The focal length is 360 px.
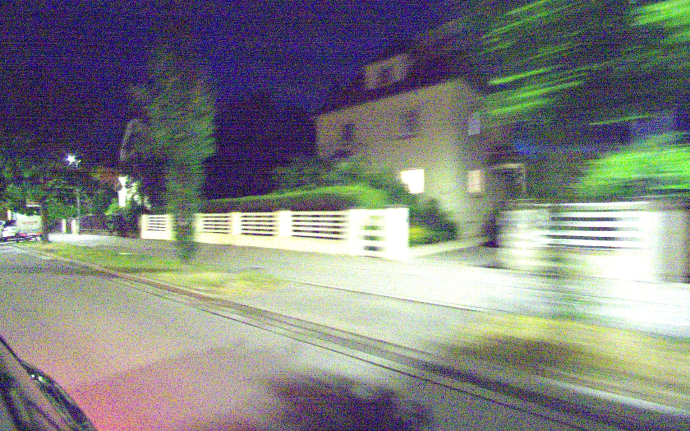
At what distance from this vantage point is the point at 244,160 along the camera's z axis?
21555 mm

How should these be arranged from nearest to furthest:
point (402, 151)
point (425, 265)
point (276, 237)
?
point (425, 265) < point (276, 237) < point (402, 151)

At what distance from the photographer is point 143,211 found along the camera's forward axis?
2268 centimetres

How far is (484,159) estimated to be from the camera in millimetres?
18998

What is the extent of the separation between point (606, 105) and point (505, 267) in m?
5.86

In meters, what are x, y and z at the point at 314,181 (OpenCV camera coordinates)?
(-1.19, -1.50, 16.65)

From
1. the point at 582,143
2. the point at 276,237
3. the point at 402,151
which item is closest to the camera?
the point at 582,143

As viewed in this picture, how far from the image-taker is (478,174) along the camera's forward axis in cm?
1857

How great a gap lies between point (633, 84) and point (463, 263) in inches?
252

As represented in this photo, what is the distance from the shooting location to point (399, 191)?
13302 mm

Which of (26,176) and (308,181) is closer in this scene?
(308,181)

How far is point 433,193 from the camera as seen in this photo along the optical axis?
17.0 meters

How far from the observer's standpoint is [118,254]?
14182 millimetres

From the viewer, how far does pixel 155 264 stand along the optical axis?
11.1 meters

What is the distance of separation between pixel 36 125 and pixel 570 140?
24.6 metres

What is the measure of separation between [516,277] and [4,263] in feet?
56.9

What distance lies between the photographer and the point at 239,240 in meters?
14.7

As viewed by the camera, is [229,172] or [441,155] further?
[229,172]

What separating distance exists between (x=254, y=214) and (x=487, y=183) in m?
12.4

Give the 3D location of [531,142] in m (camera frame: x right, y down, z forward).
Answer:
(2.14, -0.78, 4.01)

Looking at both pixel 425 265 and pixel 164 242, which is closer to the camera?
pixel 425 265

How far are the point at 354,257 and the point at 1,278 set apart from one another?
9.53 m

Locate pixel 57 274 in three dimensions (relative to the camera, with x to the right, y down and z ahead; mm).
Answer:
(-8126, 1675, 10329)
